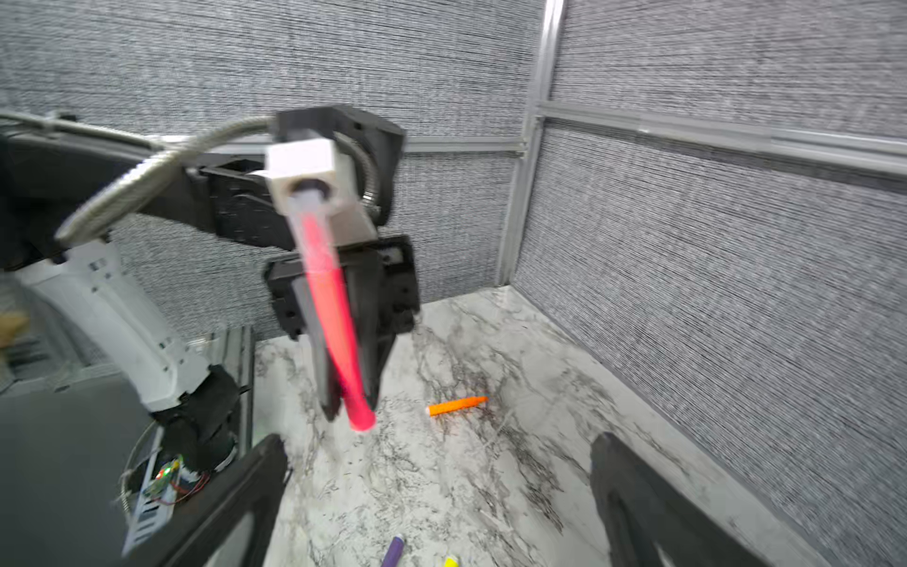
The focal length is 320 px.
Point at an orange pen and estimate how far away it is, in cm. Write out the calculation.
Position in the image: (467, 402)
Endpoints: (428, 411), (487, 399)
Apparent size = sqrt((487 - 428)^2 + (411 - 399)^2) = 60 px
Real size: about 11.5 cm
Depth = focal length * real size / apparent size = 320 * 11.5 / 60 = 61.3 cm
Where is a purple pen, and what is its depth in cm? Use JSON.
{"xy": [395, 550], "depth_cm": 39.7}
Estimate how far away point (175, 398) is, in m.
0.388
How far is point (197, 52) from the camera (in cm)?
52.8
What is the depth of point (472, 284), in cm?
101.3
